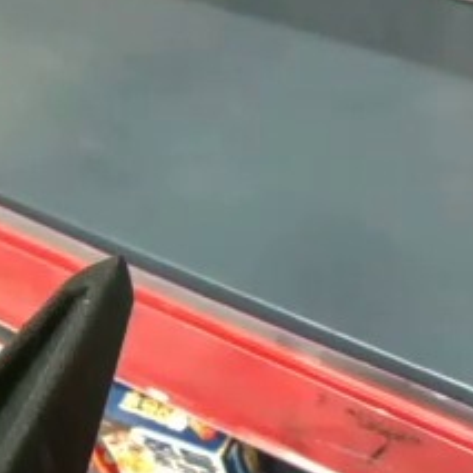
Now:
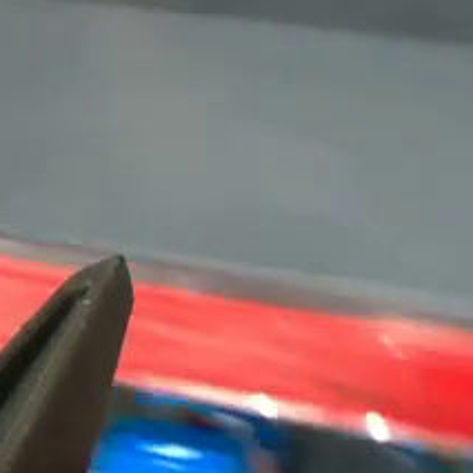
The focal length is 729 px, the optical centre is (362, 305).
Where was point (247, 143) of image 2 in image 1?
out of view
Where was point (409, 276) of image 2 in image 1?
out of view
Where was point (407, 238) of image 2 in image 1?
out of view
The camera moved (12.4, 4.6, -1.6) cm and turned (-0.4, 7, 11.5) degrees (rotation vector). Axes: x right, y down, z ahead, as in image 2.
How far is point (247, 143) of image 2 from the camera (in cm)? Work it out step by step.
In image 1: out of view, so can't triangulate
Depth: about 28.5 cm
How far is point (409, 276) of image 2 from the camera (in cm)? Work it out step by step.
In image 1: out of view, so can't triangulate
Depth: about 25.1 cm
